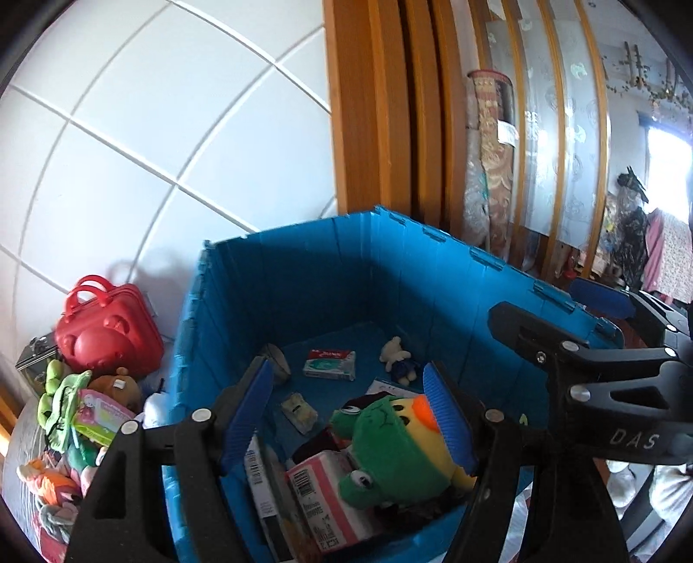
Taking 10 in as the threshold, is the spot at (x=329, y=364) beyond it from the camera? yes
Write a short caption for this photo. A black gripper reaches over an open blue bin holding plush toys and small boxes, with more toys piled beside it.
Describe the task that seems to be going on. The gripper seems to be putting items into an open container or taking them out of it.
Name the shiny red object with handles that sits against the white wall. It is a small red case or handbag.
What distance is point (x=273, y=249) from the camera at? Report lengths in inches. 21.3 in
